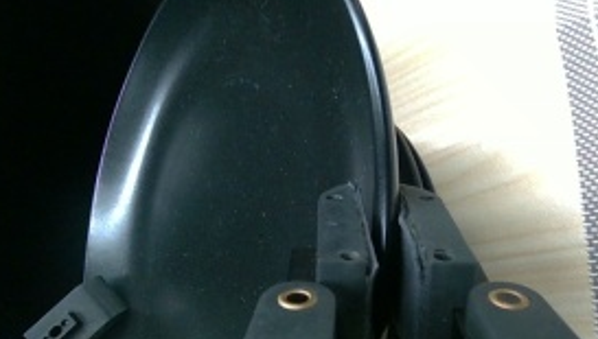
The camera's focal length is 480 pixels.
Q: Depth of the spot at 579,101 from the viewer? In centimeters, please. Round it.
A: 15 centimeters
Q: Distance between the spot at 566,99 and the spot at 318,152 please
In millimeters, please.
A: 87 millimeters
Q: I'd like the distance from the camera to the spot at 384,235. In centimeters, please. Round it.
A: 9 centimeters
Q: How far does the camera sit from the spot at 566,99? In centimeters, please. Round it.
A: 16 centimeters
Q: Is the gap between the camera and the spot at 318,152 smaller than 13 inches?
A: Yes
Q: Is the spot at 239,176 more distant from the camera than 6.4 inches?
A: Yes
